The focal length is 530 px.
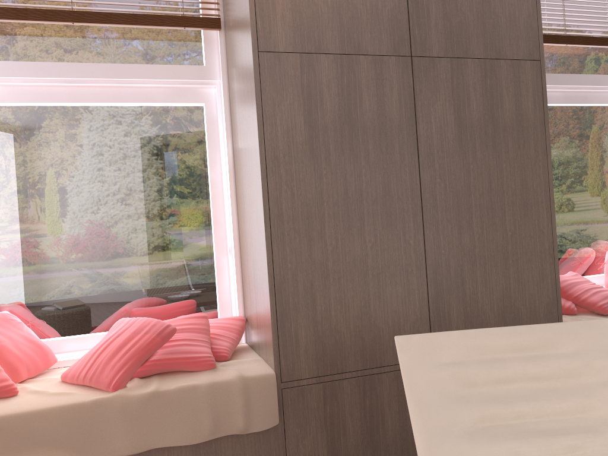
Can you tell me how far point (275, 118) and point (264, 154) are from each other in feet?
0.50

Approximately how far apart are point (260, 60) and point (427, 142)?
799 mm

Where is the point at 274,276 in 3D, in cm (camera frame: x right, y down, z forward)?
(-12, 19, 209)

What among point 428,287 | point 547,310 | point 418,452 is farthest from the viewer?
point 547,310

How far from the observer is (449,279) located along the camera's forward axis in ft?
7.61

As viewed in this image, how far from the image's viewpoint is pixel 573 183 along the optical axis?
11.2ft

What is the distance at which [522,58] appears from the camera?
245 cm

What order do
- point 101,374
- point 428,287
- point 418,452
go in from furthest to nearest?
point 428,287 → point 101,374 → point 418,452

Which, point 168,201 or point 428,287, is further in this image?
point 168,201

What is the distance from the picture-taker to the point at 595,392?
1447 millimetres

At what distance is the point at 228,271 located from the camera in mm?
2736

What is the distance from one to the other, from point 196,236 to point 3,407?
3.79 feet

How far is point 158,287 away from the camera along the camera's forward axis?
2.65 meters

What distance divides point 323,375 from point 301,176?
813 mm

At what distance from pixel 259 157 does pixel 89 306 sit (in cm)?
118

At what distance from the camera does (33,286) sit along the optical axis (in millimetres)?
2488

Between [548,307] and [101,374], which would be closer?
[101,374]

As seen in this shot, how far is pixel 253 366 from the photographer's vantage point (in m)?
2.18

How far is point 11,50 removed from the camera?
243 centimetres

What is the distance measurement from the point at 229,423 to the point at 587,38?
309cm

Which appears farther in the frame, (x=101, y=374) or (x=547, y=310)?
(x=547, y=310)

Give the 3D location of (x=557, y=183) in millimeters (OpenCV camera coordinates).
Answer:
(1631, -288, 3382)

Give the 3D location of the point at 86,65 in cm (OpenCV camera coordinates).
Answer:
(-103, -77, 250)
